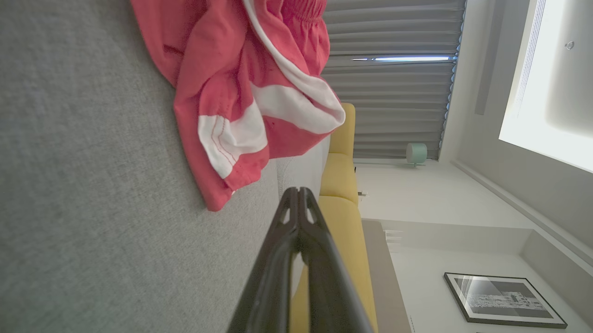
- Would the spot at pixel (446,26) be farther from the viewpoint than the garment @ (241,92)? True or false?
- True.
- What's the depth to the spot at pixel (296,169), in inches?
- Approx. 29.9 inches.
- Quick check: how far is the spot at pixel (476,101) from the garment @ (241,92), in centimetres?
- Approx. 403.1 centimetres.
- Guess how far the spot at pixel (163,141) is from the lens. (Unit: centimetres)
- Approx. 14.0 centimetres.
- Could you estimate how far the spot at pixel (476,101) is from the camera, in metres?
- Approx. 3.096 metres.
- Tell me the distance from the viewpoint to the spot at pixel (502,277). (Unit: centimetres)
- Approx. 161.8 centimetres.
